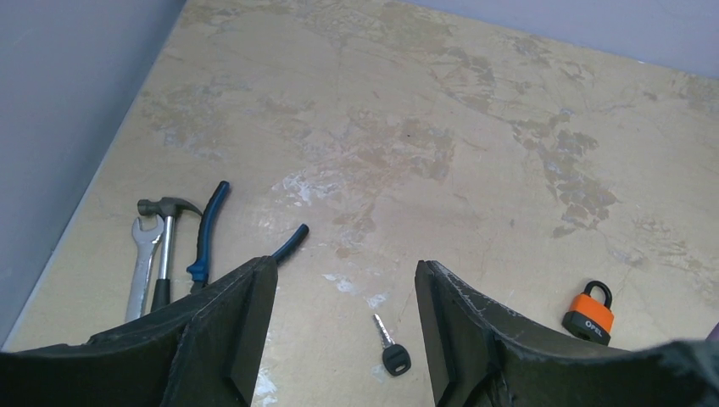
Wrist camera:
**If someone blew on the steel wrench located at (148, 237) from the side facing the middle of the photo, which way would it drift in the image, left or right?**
Left.

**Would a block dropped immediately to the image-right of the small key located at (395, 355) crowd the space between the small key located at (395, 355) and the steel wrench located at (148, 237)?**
No.

